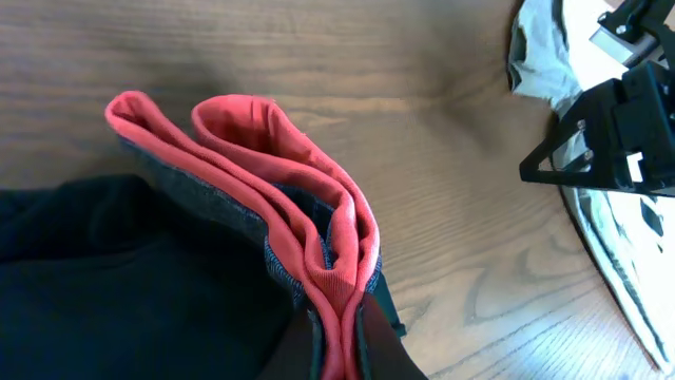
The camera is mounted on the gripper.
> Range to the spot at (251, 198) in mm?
Approximately 124 mm
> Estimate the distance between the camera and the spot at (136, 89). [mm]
Approximately 237 mm
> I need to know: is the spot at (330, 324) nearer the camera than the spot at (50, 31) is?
Yes
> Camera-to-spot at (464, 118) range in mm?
Approximately 394 mm
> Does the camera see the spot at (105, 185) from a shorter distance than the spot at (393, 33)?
Yes
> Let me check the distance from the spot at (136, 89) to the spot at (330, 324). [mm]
Approximately 233 mm
